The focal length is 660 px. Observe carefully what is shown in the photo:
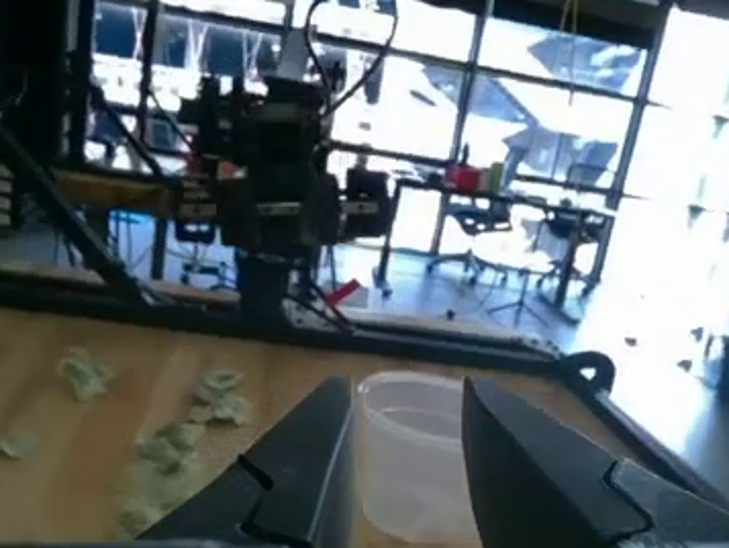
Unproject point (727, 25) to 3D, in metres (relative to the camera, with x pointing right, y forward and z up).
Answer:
(2.400, 4.440, 1.635)

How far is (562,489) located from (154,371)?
1.947 ft

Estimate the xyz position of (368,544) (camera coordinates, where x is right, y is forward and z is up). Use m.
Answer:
(0.003, 0.414, -0.171)

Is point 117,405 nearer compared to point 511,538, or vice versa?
point 511,538

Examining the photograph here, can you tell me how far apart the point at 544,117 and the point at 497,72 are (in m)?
0.44

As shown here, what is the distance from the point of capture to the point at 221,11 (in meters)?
4.04

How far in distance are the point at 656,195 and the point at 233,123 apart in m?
4.58

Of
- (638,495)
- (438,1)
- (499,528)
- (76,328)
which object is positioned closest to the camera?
(638,495)

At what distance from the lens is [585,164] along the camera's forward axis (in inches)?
182.62

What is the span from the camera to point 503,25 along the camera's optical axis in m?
4.47

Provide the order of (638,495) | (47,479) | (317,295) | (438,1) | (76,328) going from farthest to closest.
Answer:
(438,1), (317,295), (76,328), (47,479), (638,495)

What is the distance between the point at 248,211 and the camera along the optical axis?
1.807 feet

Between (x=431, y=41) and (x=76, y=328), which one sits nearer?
(x=76, y=328)

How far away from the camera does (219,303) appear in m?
0.79

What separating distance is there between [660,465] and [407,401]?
266 mm

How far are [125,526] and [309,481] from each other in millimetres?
357

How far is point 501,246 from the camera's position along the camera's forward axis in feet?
15.15

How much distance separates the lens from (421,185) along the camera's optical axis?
4.56m

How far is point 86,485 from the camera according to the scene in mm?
422

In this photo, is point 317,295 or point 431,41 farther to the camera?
point 431,41

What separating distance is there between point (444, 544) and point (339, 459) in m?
0.38

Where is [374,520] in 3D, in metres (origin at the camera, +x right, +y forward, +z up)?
(0.007, 0.437, -0.164)

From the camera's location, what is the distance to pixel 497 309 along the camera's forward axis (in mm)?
4111
